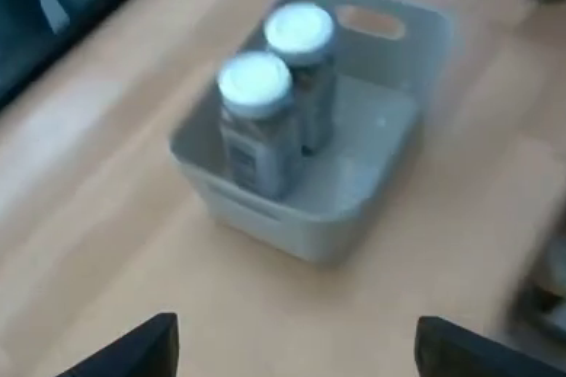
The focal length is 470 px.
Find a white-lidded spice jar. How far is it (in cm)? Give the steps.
Location: (259, 127)
Opposite edges: (222, 131), (297, 120)
Apparent span = sqrt((297 - 222)^2 + (131 - 120)^2) = 76 px
Physical span: about 5.3 cm
Distance from the camera = focal length * physical span / apparent span = 470 * 5.3 / 76 = 32.8 cm
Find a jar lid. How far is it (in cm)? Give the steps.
Location: (299, 25)
Opposite edges: (265, 34), (333, 34)
Apparent span = 333 - 265 = 68 px
Physical span: about 4.6 cm
Distance from the camera = focal length * physical span / apparent span = 470 * 4.6 / 68 = 31.8 cm
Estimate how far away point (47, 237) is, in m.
0.41
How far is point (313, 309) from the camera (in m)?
0.35
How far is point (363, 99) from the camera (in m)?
0.42
